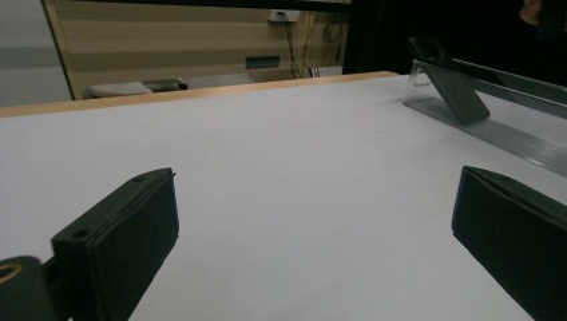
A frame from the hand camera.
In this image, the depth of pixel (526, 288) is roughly 7.0 cm.
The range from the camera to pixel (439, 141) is 37.8 cm.
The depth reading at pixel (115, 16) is 117.4 cm.
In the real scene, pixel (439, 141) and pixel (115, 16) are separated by 131.9 cm, point to point.
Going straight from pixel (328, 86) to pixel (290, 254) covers 40.6 cm.
